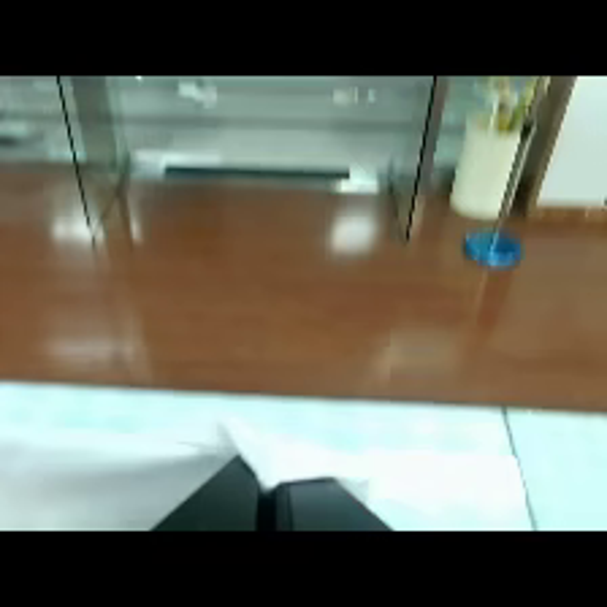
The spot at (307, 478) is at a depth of 161 mm.
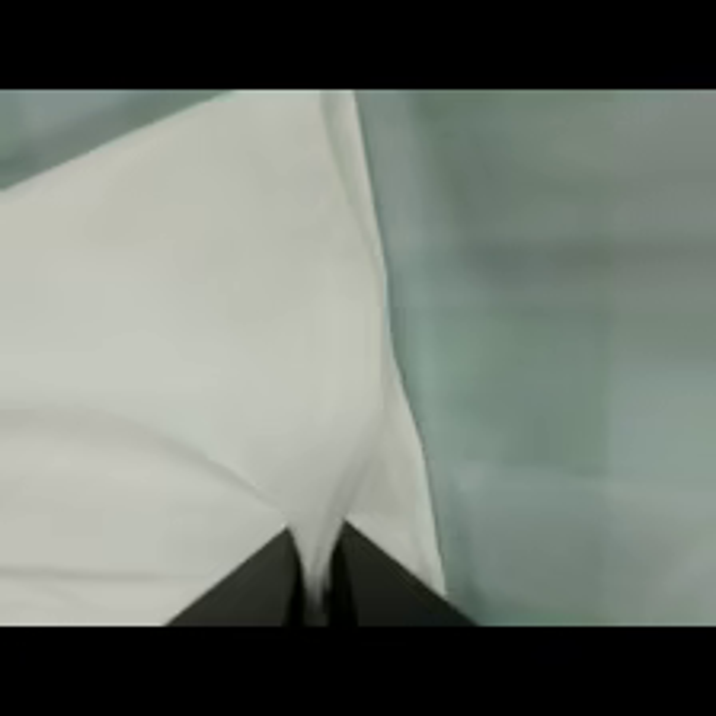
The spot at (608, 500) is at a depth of 175 mm.
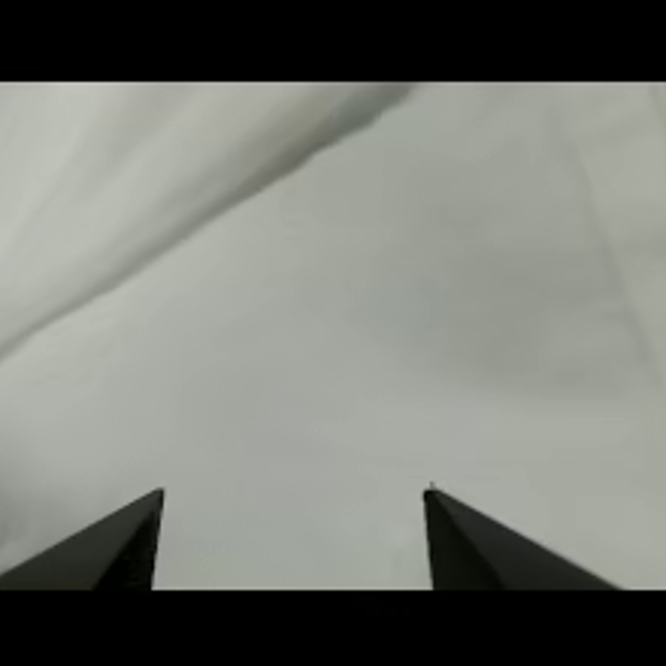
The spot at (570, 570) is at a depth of 141 mm.
